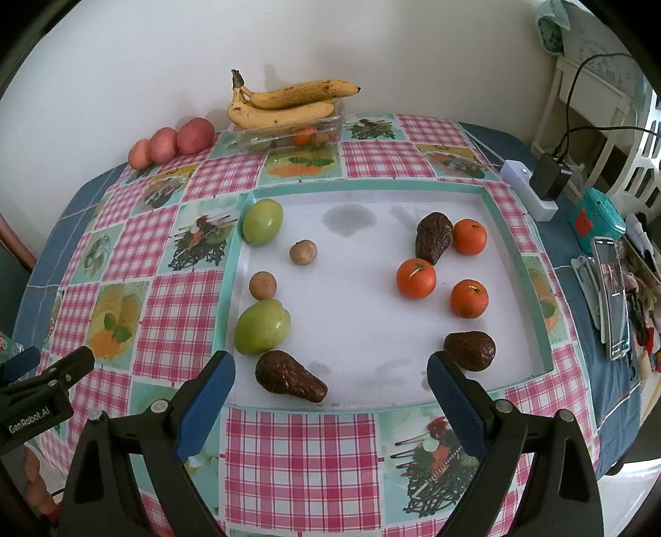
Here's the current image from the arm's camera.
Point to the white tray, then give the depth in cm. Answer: (x=512, y=248), 22.1 cm
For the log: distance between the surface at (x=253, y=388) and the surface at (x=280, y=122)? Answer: Approximately 35.0 cm.
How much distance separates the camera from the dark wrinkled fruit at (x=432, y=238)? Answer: Approximately 22.7 cm.
